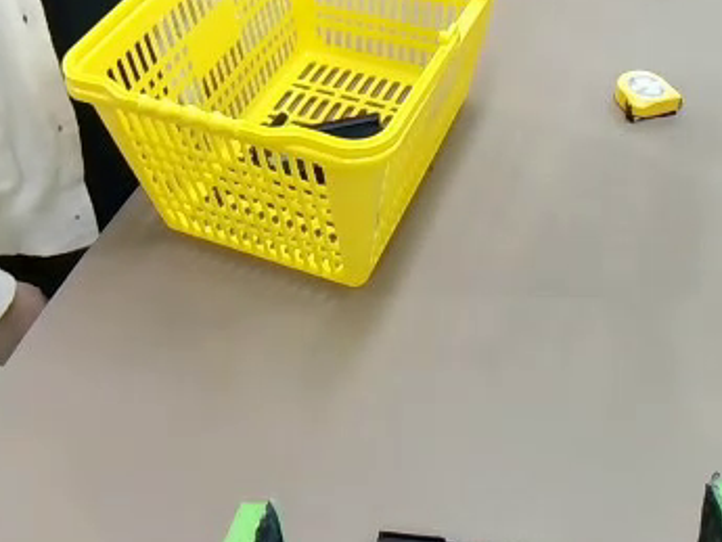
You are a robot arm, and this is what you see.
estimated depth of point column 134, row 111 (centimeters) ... 49.5
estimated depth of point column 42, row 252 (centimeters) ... 75.2
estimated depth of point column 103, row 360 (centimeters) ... 57.7
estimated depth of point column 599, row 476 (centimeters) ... 50.4
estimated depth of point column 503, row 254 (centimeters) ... 63.1
